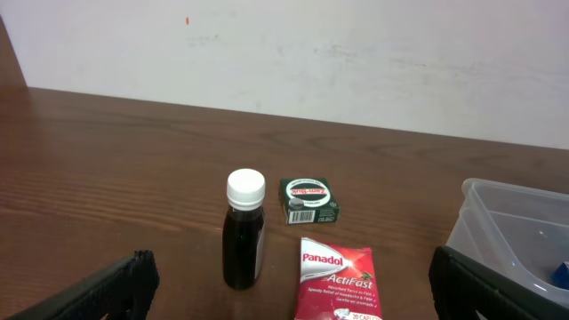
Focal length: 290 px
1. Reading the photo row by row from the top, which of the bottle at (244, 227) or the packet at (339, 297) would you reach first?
The bottle
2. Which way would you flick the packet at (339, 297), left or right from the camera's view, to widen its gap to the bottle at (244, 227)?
Right
